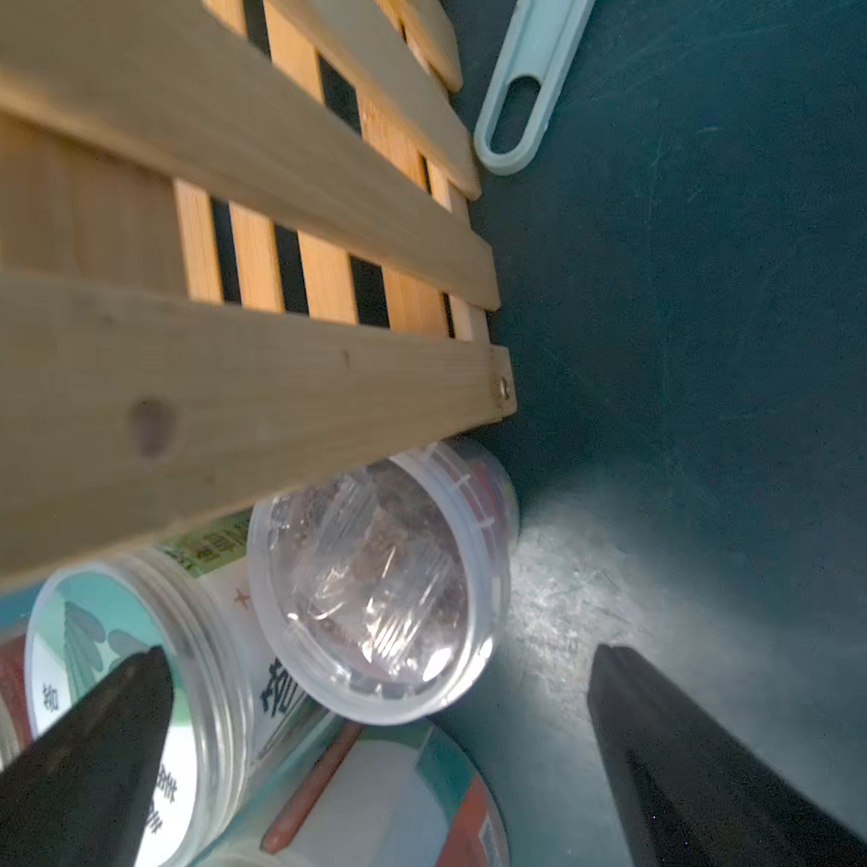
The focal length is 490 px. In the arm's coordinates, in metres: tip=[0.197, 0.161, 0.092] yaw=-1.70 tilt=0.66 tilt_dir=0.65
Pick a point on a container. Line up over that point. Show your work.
Container: at (380, 552)
Spot straight below the gripper: (430, 628)
Error right in the picture ≈ -0.014 m
Error up in the picture ≈ 0.015 m
Picture right, in the arm's axes = (cos(yaw), sin(yaw)) = (cos(-1.70), sin(-1.70)) = (-0.129, -0.992)
Picture up, in the arm's axes = (-sin(yaw), cos(yaw)) = (0.992, -0.129)
Move = error right × picture right + error up × picture up = -0.014 × (-0.129, -0.992) + 0.015 × (0.992, -0.129) = (0.017, 0.012) m
Goal = tip + move = (0.197, 0.161) + (0.017, 0.012) = (0.214, 0.173) m
Length of the move = √(0.017² + 0.012²) = 0.021 m
Lined up to begin with (within 0.02 m)? 0.021 ≥ 0.02, so no
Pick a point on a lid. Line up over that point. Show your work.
Lid: at (95, 624)
Spot straight below the gripper: (430, 628)
Error right in the picture ≈ -0.091 m
Error up in the picture ≈ -0.009 m
Picture right, in the arm's axes = (cos(yaw), sin(yaw)) = (cos(-1.70), sin(-1.70)) = (-0.129, -0.992)
Picture up, in the arm's axes = (-sin(yaw), cos(yaw)) = (0.992, -0.129)
Move = error right × picture right + error up × picture up = -0.091 × (-0.129, -0.992) + (-0.009) × (0.992, -0.129) = (0.003, 0.091) m
Goal = tip + move = (0.197, 0.161) + (0.003, 0.091) = (0.200, 0.252) m
Length of the move = √(0.003² + 0.091²) = 0.091 m
Lined up to begin with (within 0.02 m)? 0.091 ≥ 0.02, so no
